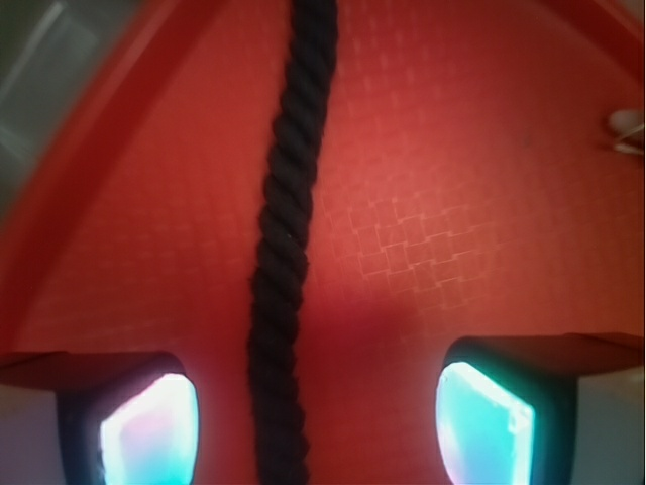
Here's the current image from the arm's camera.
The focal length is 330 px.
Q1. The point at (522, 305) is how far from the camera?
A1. It's about 12.1cm away.

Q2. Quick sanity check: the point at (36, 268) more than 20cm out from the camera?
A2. no

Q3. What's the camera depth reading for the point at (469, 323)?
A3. Around 12.1cm.

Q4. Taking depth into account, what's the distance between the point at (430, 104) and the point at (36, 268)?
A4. About 16.3cm, straight-line.

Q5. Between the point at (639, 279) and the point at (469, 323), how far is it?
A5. Somewhere around 7.5cm.

